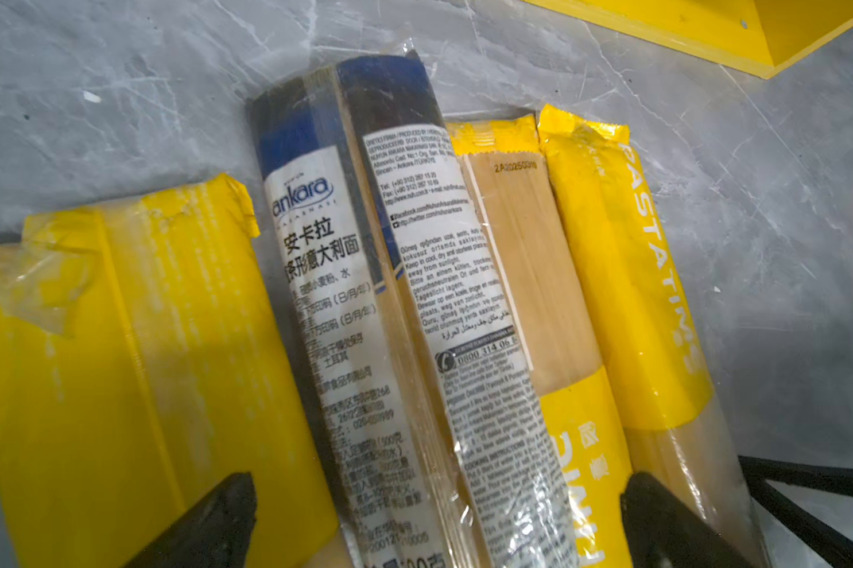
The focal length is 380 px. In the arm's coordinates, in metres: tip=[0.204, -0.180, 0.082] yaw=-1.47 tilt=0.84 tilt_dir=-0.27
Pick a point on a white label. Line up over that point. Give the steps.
White label: at (505, 447)
Going straight down, the gripper lands at: (393, 472)
Error right in the image ≈ 0.040 m
Error up in the image ≈ 0.006 m
Image right, in the arm's axes = (cos(yaw), sin(yaw)) = (cos(-1.47), sin(-1.47)) = (0.101, -0.995)
Image up, in the arm's axes = (-sin(yaw), cos(yaw)) = (0.995, 0.101)
Move = error right · image right + error up · image up = 0.040 · (0.101, -0.995) + 0.006 · (0.995, 0.101) = (0.010, -0.039) m
New position = tip + move = (0.204, -0.180) + (0.010, -0.039) = (0.214, -0.219) m
Length of the move = √(0.010² + (-0.039)²) = 0.040 m
Already lined up (within 0.02 m)? 0.040 ≥ 0.02, so no
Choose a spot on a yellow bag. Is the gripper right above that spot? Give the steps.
Yellow bag: at (130, 385)
Going straight down, the gripper lands at: (393, 472)
Error right in the image ≈ -0.079 m
Error up in the image ≈ 0.026 m
Image right, in the arm's axes = (cos(yaw), sin(yaw)) = (cos(-1.47), sin(-1.47)) = (0.101, -0.995)
Image up, in the arm's axes = (-sin(yaw), cos(yaw)) = (0.995, 0.101)
Move = error right · image right + error up · image up = -0.079 · (0.101, -0.995) + 0.026 · (0.995, 0.101) = (0.018, 0.081) m
New position = tip + move = (0.204, -0.180) + (0.018, 0.081) = (0.222, -0.099) m
Length of the move = √(0.018² + 0.081²) = 0.083 m
Lined up (within 0.02 m)? 0.083 ≥ 0.02, so no
